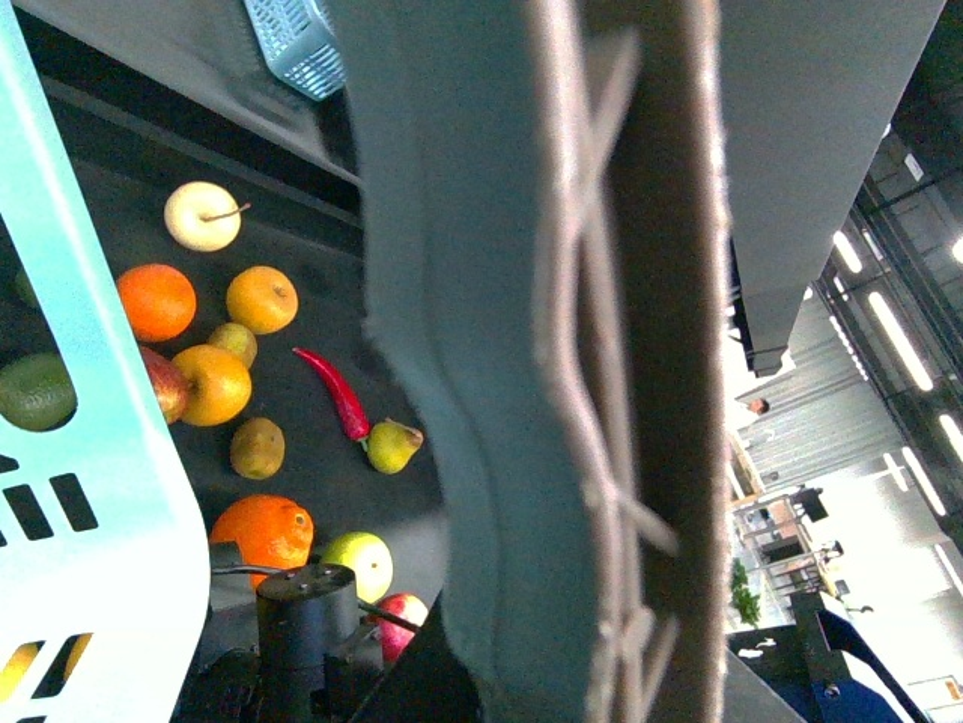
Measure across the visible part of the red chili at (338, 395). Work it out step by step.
True span ≈ 13.8 cm
Endpoints: (309, 349), (365, 437)
Span in pixels = √((365 - 309)² + (437 - 349)²) = 104 px
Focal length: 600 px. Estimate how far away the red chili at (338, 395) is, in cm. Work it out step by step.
Distance from the camera = focal length · true span / span in pixels = 600 · 13.8 / 104 = 79.6 cm
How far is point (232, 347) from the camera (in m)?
0.641
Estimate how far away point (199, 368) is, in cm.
56.8
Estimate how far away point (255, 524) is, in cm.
54.6
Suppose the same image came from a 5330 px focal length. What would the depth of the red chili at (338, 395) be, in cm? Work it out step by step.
Distance from the camera = focal length · true span / span in pixels = 5330 · 13.8 / 104 = 707.2 cm
